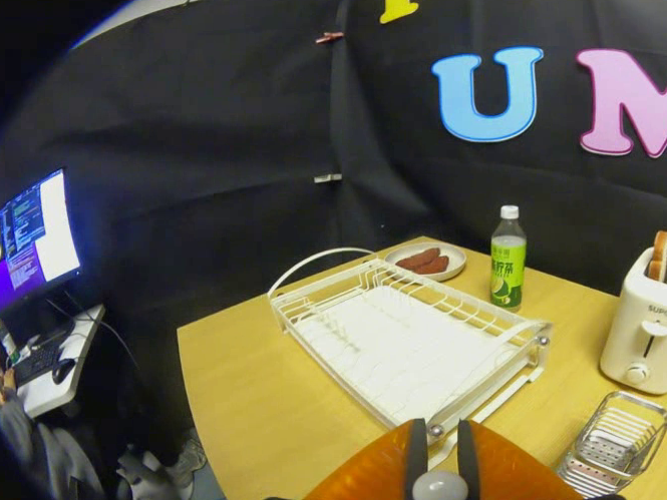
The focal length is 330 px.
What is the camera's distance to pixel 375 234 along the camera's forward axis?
1156 millimetres

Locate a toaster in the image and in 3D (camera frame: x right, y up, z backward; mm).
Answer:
(659, 332), at (331, -90, -204)

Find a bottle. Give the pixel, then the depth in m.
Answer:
[508,270], 0.468 m

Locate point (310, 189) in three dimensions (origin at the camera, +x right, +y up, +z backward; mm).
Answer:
(-88, 233, -1112)

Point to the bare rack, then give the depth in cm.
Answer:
(409, 342), 46.3 cm

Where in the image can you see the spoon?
(438, 491)

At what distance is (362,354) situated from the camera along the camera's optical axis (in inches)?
18.11

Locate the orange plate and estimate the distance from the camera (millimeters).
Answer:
(373,477), 80 millimeters

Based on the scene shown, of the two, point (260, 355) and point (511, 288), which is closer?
point (511, 288)

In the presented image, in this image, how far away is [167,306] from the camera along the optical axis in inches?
37.77

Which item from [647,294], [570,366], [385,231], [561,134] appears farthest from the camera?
[385,231]

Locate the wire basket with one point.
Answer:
(613, 444)

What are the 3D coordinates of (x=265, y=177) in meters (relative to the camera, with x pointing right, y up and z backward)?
(-0.233, 0.266, -1.034)

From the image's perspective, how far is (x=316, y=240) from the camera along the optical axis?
1163 millimetres

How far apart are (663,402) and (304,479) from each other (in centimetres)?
45.9

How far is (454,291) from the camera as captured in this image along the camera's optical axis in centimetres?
46.3

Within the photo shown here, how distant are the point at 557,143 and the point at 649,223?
281 mm

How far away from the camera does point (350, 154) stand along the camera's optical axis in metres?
1.110

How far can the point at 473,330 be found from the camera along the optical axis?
45.3cm

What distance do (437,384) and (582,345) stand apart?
246 millimetres

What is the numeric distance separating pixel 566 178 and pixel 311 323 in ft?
2.044

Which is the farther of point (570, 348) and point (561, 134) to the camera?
point (561, 134)

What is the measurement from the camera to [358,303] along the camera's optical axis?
2.036ft
